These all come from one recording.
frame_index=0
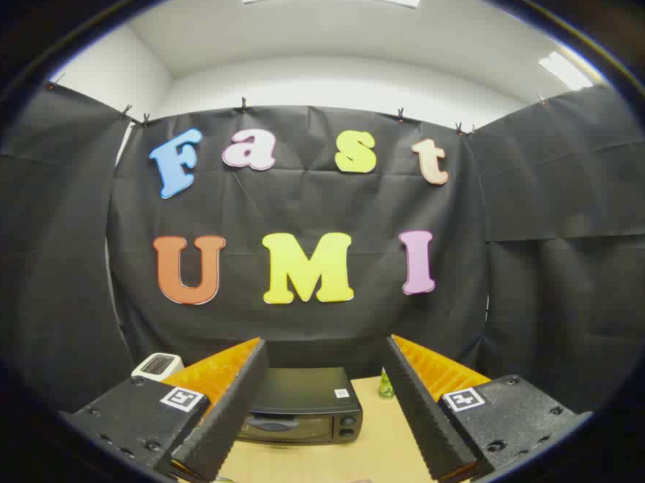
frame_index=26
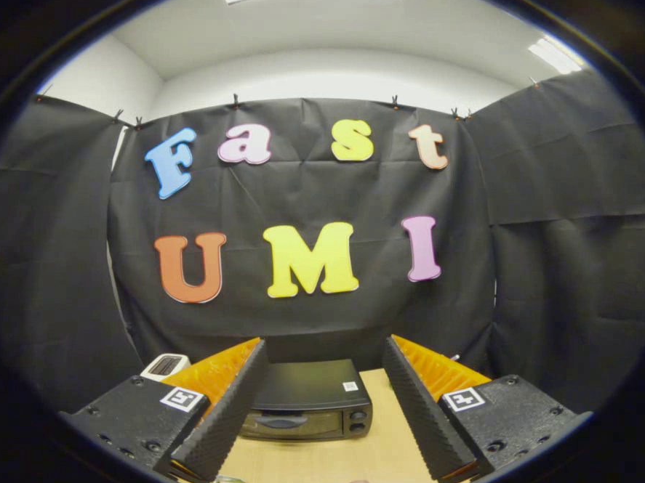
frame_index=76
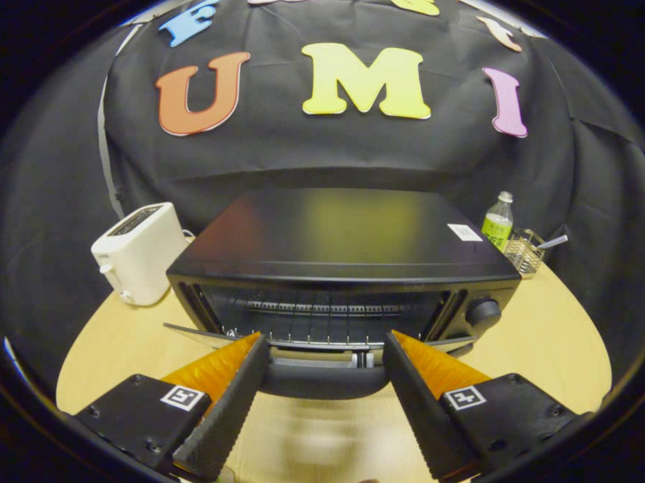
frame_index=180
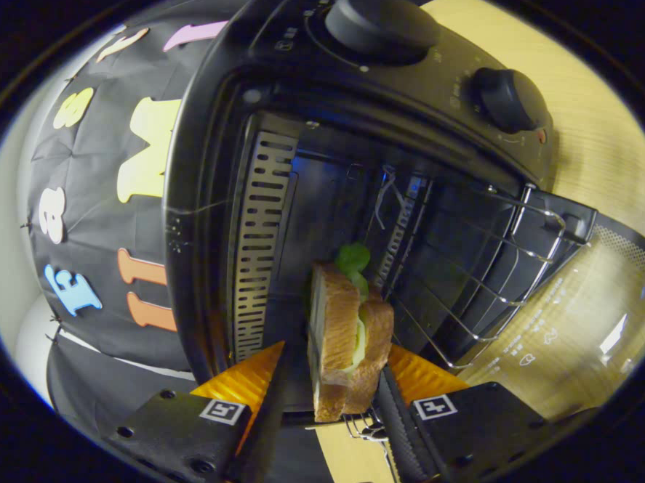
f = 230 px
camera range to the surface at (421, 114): 6.1 cm.
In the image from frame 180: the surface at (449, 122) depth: 6.3 cm.
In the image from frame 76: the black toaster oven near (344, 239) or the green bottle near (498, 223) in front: The black toaster oven.
